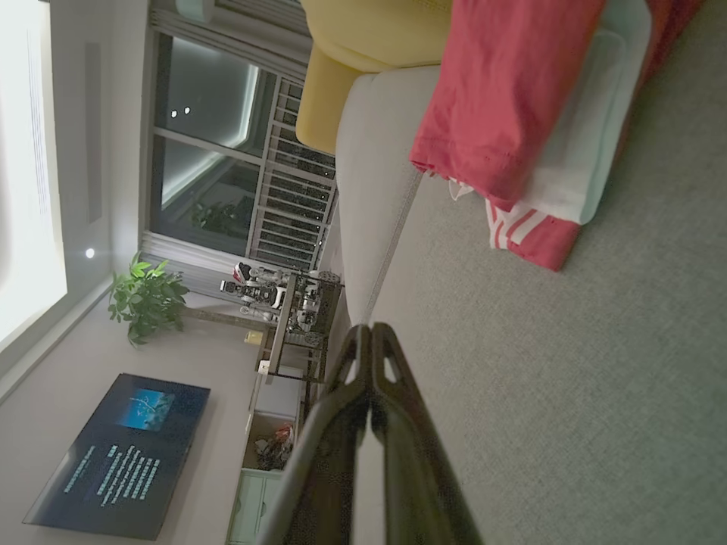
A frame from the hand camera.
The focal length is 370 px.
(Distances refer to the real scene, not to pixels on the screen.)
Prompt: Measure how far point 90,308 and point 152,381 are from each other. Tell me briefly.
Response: The distance separating point 90,308 and point 152,381 is roughly 1.05 m.

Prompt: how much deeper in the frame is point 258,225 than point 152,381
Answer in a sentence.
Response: Point 258,225 sits deeper in the scene than point 152,381, by 1.08 m.

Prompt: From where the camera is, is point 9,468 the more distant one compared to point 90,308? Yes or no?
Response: no

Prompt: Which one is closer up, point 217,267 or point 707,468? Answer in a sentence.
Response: Of point 217,267 and point 707,468, nearest the camera position is point 707,468.

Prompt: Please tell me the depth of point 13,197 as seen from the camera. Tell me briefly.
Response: Looking through the camera, point 13,197 is about 2.31 m away.

